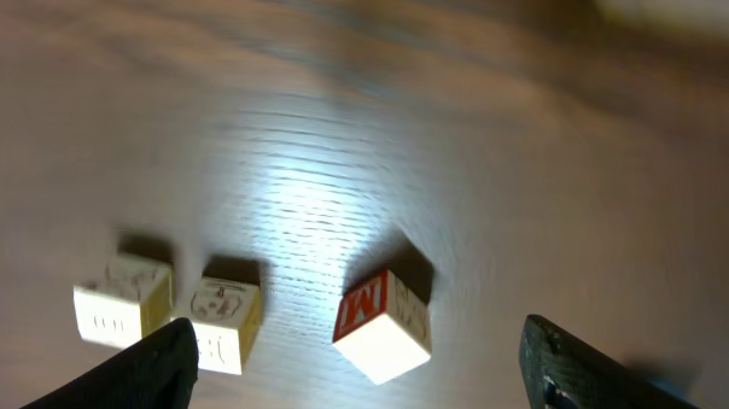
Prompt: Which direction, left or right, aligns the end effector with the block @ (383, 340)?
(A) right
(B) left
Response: (A) right

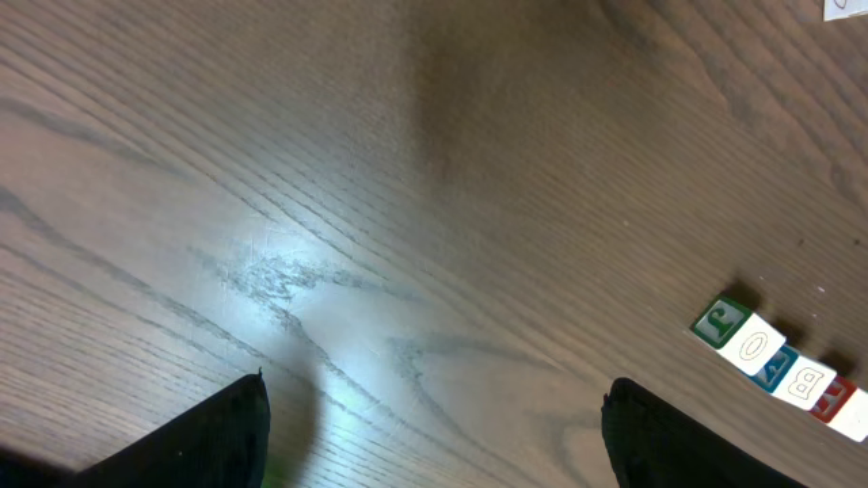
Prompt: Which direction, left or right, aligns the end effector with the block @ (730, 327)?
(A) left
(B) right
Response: (B) right

